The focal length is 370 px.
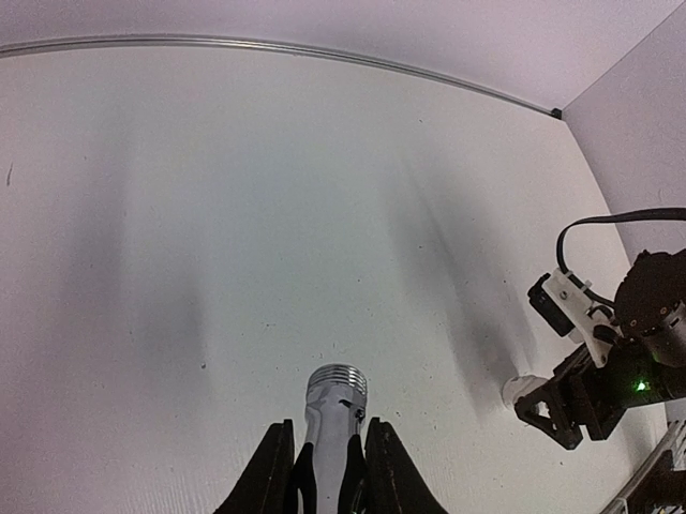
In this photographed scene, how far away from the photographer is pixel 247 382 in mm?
266

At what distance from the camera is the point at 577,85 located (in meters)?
0.628

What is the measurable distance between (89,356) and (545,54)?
0.803m

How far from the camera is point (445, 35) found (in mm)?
494

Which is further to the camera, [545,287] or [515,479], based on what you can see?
[515,479]

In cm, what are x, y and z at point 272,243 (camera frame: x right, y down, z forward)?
(-5.4, -0.6, 32.1)

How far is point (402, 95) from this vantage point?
18.67 inches

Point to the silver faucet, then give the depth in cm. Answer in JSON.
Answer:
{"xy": [336, 397], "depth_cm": 9.9}

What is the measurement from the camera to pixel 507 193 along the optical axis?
1.561 ft

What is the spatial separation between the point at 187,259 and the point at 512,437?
373 mm

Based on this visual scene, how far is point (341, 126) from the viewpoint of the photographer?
40.7 centimetres

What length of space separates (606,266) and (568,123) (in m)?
0.379

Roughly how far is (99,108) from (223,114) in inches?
5.42

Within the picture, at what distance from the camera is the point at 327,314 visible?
0.312m

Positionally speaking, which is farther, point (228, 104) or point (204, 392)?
point (228, 104)

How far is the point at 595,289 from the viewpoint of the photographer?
1.581 ft

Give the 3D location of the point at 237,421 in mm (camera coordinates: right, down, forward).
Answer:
(-74, 131, 251)

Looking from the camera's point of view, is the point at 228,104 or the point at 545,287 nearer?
the point at 545,287
